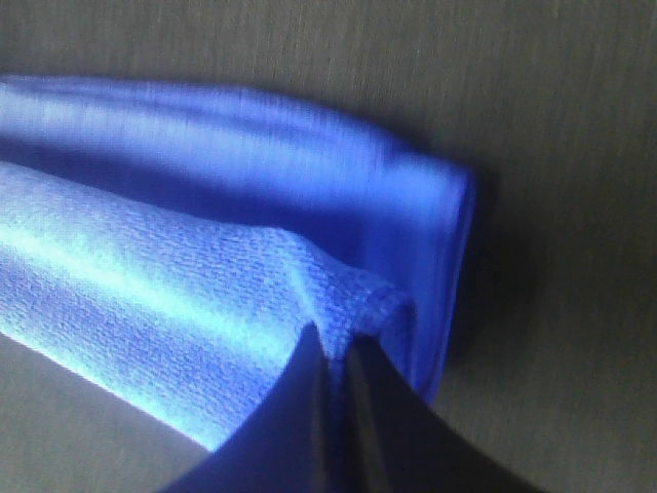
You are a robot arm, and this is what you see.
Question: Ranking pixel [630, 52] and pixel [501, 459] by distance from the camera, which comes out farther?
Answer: Pixel [501, 459].

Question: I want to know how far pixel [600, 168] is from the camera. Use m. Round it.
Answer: About 0.14m.

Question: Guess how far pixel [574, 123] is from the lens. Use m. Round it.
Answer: About 0.14m.

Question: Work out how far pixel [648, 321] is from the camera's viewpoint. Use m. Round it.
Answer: About 0.14m.

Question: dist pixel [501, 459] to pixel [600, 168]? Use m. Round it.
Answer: About 0.09m.

